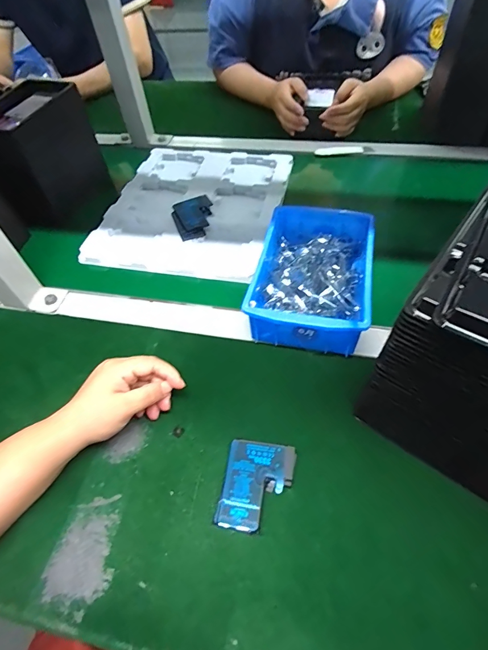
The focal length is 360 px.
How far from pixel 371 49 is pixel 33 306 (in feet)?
2.787

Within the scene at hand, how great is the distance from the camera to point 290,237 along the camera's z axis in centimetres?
50.7

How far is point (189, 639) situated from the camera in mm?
275

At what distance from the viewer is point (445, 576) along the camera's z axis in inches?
11.12

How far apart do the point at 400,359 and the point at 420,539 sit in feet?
0.502

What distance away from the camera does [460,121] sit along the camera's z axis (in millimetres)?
656

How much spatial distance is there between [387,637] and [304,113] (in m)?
0.767

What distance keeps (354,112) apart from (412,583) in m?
0.737

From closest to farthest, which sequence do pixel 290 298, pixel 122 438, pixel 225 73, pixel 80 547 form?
pixel 80 547 < pixel 122 438 < pixel 290 298 < pixel 225 73

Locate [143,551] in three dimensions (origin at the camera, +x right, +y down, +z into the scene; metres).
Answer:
(-0.086, 0.195, 0.311)

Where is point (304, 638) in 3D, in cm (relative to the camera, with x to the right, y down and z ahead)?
(4.5, 23.2, 26.9)

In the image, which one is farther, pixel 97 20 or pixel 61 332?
pixel 97 20

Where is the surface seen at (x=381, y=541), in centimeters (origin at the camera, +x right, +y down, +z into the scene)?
(11.4, 18.1, 30.2)

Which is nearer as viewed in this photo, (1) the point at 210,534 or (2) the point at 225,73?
(1) the point at 210,534

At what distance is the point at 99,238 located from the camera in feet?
1.889

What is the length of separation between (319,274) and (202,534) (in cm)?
29.4

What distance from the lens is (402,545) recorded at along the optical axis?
0.299 metres

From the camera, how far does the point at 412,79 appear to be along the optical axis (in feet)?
2.650

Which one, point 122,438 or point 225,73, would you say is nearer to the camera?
point 122,438

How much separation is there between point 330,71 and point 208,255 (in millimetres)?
595

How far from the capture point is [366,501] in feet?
1.069

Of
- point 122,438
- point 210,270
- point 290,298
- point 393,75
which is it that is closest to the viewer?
point 122,438

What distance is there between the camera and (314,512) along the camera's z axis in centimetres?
32.1
